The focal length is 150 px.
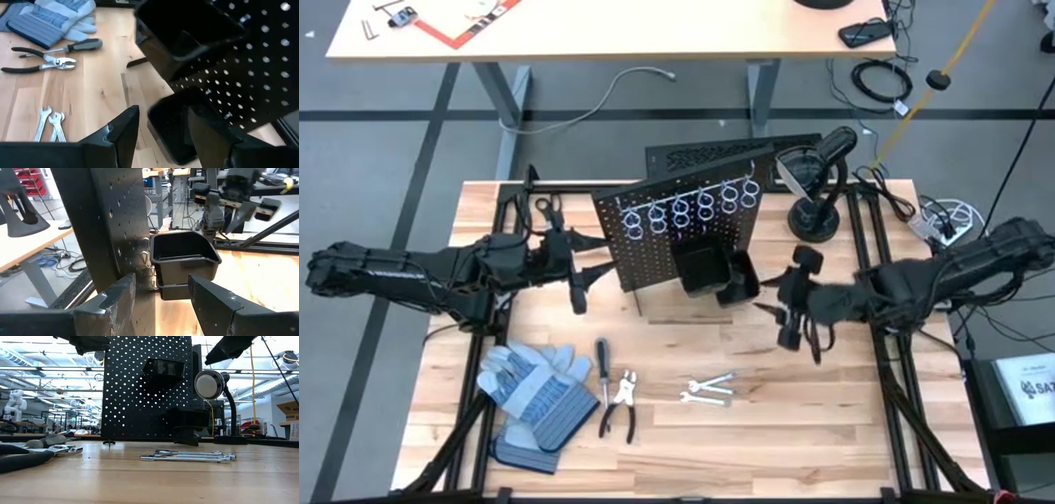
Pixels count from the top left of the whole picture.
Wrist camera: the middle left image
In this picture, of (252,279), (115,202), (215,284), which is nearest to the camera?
(215,284)

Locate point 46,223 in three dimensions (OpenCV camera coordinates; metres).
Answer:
(-0.753, -0.215, 1.087)

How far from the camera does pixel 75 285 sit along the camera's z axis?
0.84 meters

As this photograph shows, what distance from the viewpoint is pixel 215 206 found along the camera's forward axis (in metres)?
0.37

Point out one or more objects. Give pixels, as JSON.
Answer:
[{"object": "bins", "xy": [184, 254]}]

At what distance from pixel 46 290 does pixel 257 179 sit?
159.9 cm

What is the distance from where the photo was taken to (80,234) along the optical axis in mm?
101

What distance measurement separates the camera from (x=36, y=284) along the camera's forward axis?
1.25 meters

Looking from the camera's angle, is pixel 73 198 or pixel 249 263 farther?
pixel 249 263

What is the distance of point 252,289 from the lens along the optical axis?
47.3 centimetres

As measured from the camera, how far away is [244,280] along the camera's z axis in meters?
0.51

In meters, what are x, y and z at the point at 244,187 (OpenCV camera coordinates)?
(0.205, -0.144, 0.327)

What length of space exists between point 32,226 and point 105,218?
1.19 m

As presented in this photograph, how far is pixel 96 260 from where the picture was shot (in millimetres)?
109

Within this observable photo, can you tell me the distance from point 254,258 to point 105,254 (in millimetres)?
679

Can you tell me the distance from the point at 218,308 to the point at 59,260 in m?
2.66

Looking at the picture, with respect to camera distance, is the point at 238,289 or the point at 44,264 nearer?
the point at 238,289

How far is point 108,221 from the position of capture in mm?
102
